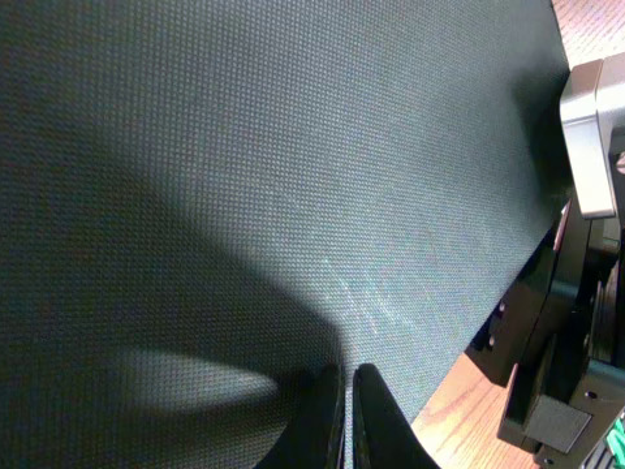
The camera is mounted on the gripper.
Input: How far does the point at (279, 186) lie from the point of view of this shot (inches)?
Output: 3.4 inches
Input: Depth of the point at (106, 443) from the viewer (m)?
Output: 0.077 meters
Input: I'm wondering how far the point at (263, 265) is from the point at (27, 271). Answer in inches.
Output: 1.5 inches
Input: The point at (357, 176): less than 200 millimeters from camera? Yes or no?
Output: yes
